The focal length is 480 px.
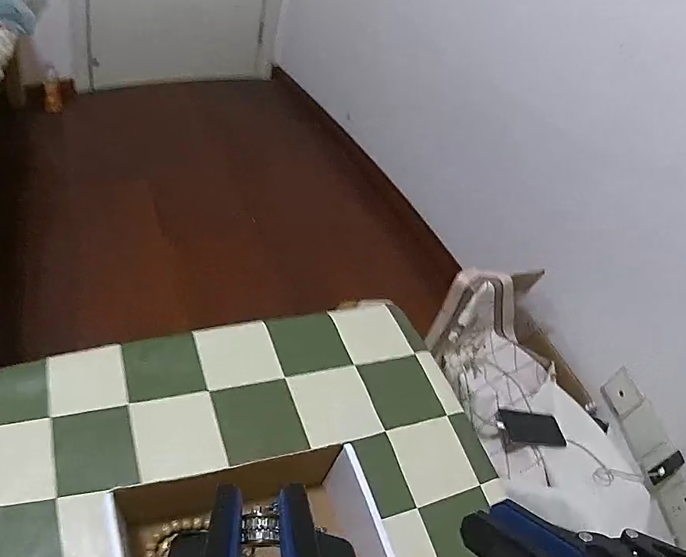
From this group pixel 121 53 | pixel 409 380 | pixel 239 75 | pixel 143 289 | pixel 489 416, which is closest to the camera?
pixel 409 380

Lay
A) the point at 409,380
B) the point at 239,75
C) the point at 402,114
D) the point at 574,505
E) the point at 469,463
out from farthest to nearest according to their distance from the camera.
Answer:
the point at 239,75 > the point at 402,114 > the point at 574,505 > the point at 409,380 > the point at 469,463

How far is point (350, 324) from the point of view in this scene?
53.9 centimetres

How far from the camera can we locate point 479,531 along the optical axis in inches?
7.13

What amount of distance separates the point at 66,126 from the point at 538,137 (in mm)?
1663

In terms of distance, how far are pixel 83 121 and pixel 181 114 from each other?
405 millimetres

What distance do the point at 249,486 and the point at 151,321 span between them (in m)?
0.780

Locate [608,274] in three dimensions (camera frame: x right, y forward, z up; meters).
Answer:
(0.551, 0.887, 0.034)

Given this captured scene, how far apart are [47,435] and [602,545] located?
42.3cm

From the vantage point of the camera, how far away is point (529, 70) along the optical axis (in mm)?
982

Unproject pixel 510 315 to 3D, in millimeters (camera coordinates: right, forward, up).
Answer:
(356, 975, -66)

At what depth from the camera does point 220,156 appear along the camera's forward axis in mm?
1623

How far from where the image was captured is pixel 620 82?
0.779 metres

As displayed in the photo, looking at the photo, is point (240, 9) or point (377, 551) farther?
point (240, 9)

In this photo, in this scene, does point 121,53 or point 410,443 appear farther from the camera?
point 121,53

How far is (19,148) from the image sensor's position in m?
1.460

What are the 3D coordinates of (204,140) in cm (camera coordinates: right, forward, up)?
(-48.9, 168.8, 52.8)

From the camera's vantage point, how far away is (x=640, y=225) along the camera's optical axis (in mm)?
803

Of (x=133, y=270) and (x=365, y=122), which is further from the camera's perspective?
(x=365, y=122)

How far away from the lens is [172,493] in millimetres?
301

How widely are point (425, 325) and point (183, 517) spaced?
985mm

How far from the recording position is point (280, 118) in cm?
196.2

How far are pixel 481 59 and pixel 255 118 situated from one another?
3.535 ft
